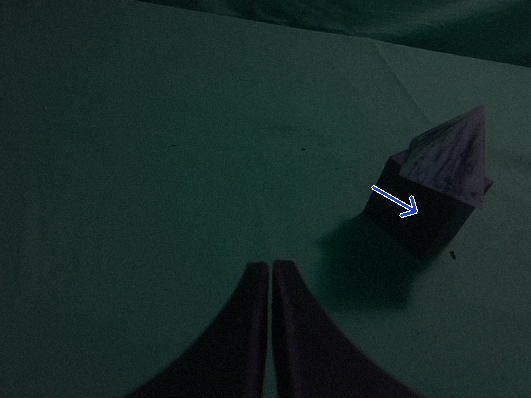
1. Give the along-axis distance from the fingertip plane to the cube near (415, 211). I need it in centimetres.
about 18.1 cm
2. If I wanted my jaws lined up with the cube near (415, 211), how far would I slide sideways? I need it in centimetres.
10.9 cm right
